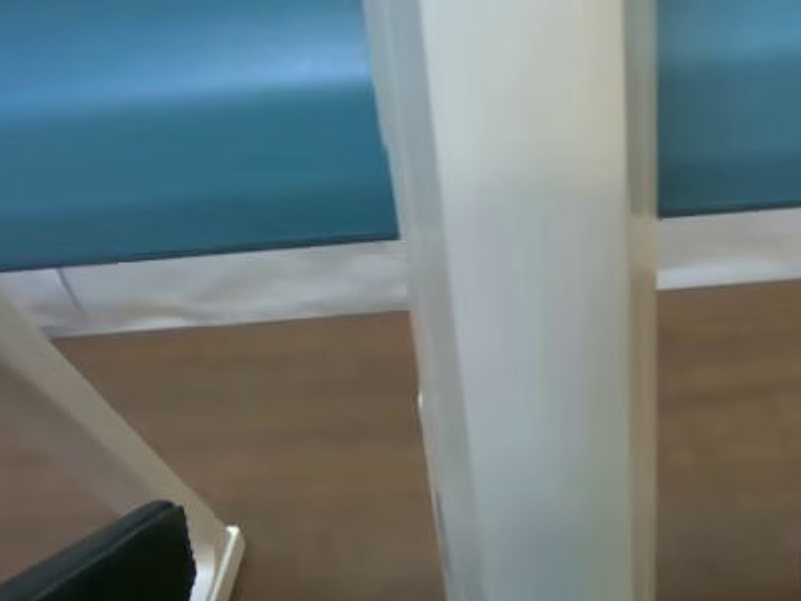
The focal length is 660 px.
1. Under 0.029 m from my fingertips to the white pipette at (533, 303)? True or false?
False
